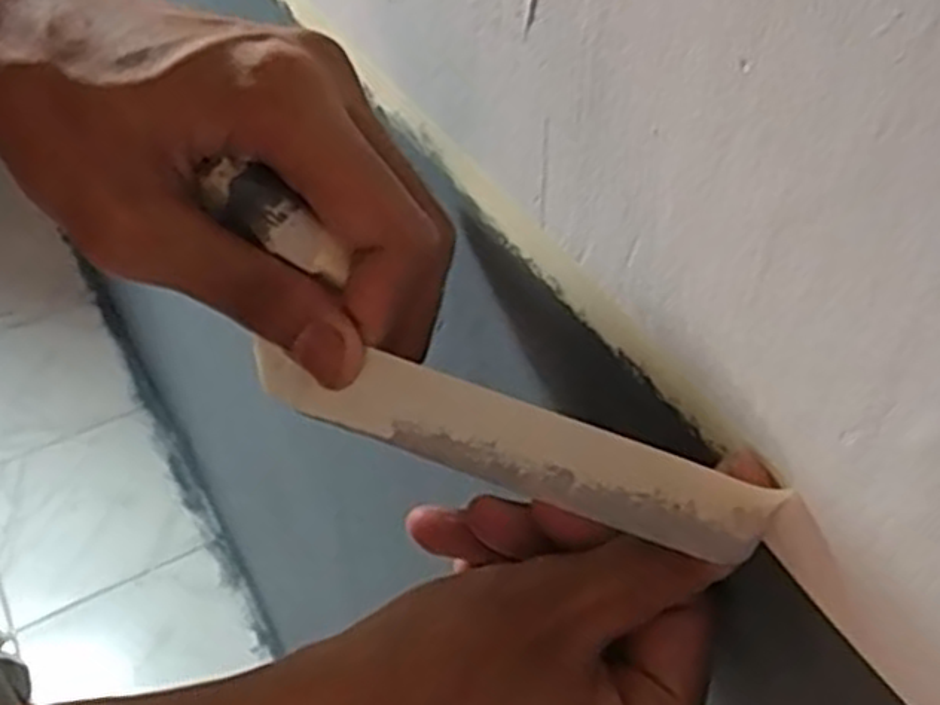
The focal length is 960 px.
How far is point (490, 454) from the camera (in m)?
0.229
